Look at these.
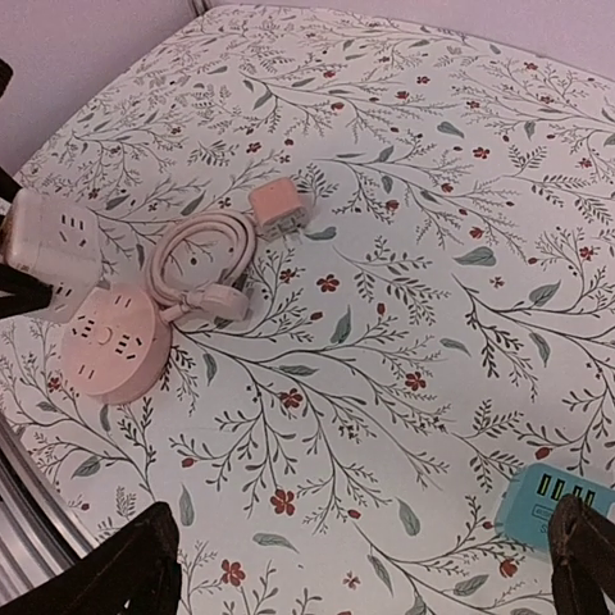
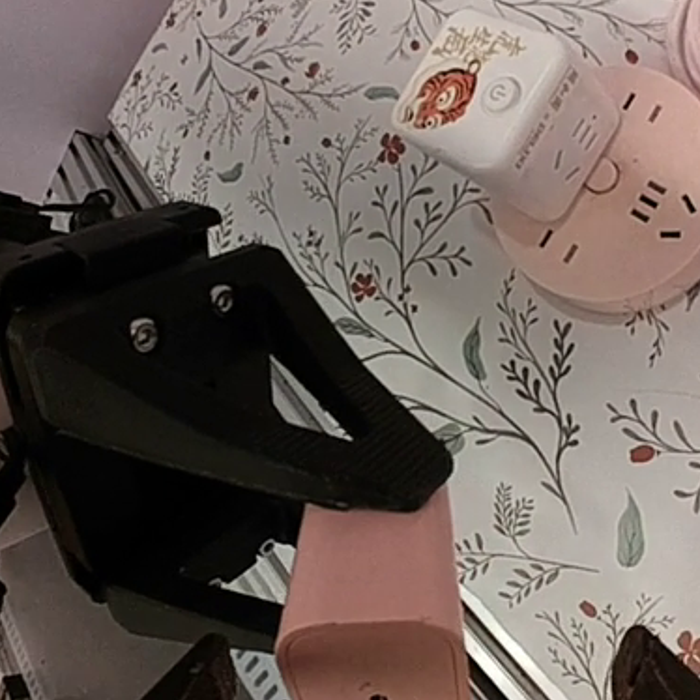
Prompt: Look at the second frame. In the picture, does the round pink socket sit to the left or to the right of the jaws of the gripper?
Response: right

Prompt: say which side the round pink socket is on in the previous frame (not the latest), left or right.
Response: left

